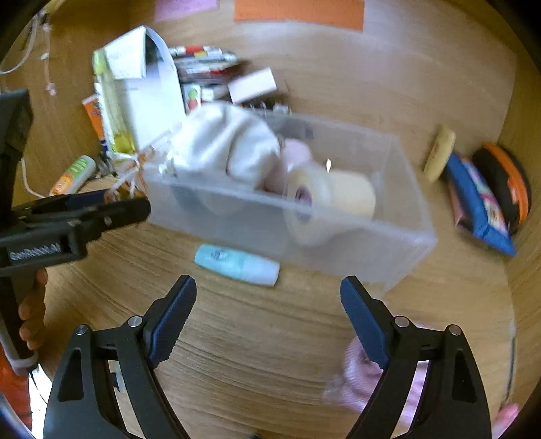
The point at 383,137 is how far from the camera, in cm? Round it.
20 centimetres
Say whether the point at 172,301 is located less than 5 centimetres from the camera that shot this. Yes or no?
No
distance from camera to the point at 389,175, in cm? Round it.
20 centimetres
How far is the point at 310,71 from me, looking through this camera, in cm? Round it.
27 centimetres
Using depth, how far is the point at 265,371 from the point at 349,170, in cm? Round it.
25 centimetres
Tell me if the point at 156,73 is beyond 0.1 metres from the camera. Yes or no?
Yes
